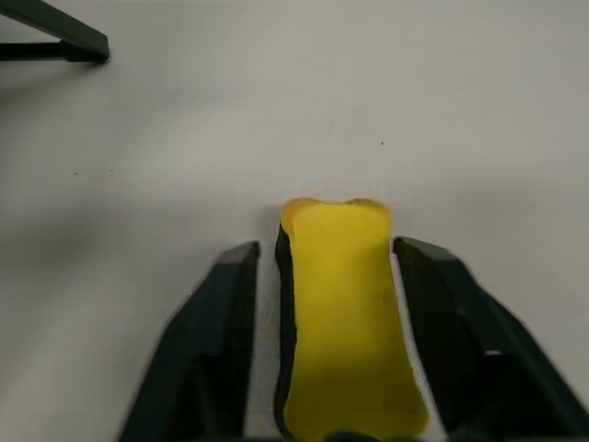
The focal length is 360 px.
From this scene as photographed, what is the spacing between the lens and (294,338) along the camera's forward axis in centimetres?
9.1

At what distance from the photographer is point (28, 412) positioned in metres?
0.091

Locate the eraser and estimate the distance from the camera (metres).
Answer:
(341, 313), 0.094 metres

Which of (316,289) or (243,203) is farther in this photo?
(243,203)

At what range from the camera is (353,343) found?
0.295 ft

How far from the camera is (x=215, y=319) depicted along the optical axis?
6.8 centimetres

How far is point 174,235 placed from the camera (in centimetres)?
12.2

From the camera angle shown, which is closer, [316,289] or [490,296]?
[490,296]

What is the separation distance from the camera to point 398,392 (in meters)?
0.085

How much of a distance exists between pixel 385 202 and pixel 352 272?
0.043 m

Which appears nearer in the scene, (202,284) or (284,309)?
(202,284)

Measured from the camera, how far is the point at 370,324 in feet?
0.306

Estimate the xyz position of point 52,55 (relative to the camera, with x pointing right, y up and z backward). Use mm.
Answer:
(-103, 71, -155)

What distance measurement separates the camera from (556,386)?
0.199 ft

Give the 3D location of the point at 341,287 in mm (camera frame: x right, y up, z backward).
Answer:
(14, -18, -98)

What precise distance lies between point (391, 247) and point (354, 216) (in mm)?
14

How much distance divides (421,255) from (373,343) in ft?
0.082
